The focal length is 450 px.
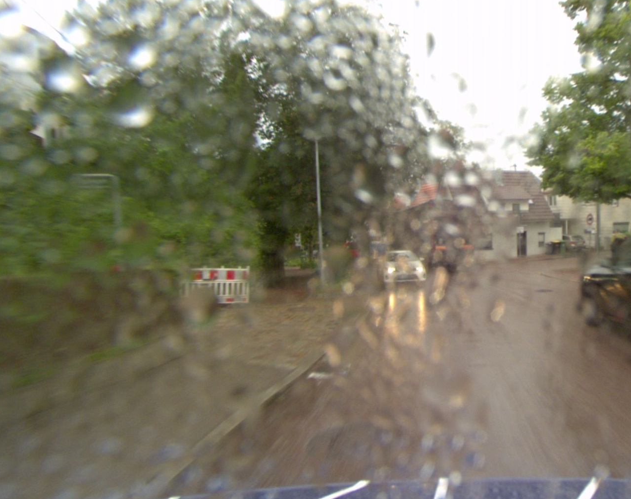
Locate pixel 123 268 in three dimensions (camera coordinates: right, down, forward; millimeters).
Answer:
(-2031, 221, 6025)

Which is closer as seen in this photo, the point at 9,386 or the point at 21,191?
the point at 9,386

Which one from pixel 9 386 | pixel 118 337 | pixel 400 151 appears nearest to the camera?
pixel 9 386

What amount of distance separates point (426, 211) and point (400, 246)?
589cm

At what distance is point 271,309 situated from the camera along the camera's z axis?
44.1 feet

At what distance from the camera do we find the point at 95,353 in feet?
18.8

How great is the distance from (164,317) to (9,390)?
2.27 meters

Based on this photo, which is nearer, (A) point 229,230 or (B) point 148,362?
(B) point 148,362

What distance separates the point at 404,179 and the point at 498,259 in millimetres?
19042

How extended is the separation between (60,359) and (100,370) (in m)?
0.54

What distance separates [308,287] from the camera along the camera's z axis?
2091 cm

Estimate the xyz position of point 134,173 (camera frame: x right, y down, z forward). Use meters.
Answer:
(-4.59, -2.10, 14.44)

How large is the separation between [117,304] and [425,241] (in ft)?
68.2

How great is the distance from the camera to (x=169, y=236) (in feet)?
42.8

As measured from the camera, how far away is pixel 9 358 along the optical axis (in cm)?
482

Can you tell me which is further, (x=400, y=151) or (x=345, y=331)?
(x=400, y=151)

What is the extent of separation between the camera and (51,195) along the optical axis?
13.3m

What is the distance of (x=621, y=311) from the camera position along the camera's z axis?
214 inches

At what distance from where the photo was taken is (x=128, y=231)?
13008mm

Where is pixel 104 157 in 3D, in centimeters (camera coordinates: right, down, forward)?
(-478, -226, 1307)

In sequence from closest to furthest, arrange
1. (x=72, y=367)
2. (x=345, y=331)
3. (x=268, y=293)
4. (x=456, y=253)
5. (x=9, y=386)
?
(x=9, y=386)
(x=72, y=367)
(x=345, y=331)
(x=268, y=293)
(x=456, y=253)

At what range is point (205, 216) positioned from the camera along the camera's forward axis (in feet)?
47.3

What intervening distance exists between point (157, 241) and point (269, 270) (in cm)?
799
